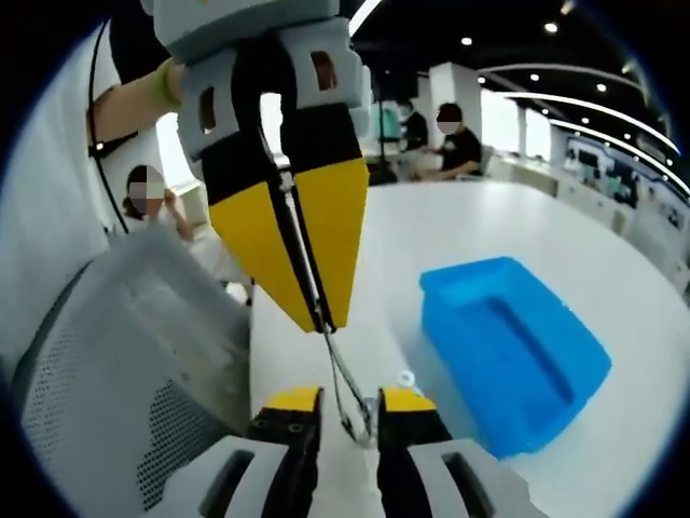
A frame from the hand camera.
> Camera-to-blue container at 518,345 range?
roughly 17.2 centimetres
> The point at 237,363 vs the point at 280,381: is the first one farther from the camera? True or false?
true
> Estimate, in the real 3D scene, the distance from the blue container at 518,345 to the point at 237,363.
roughly 28.5 centimetres
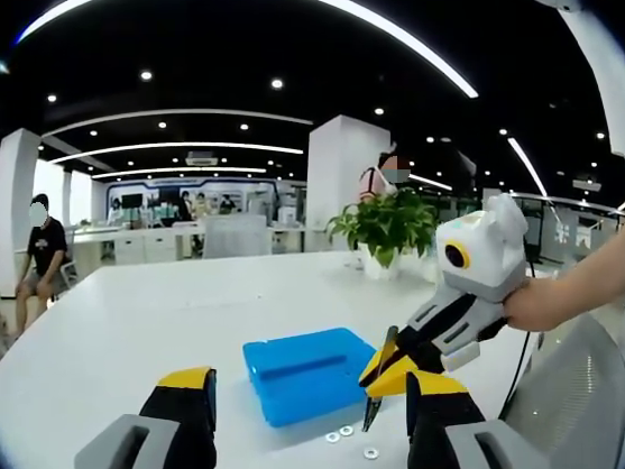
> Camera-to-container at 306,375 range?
roughly 30.3 centimetres
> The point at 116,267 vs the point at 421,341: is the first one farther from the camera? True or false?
true
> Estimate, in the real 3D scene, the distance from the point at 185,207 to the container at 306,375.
roughly 538.3 centimetres
